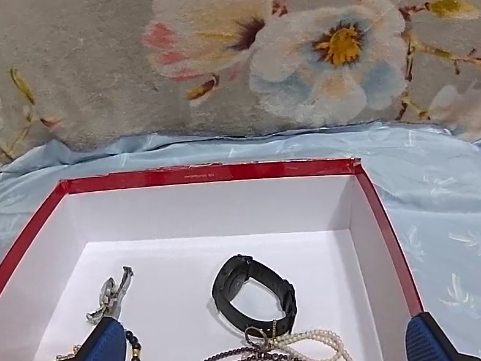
Fingers open to 36 mm. Is the black watch narrow enough for them?
No.

Keeping the black watch where it is, which way must the red box at column 314, row 220 be moved to reach it, right or left?
Left.

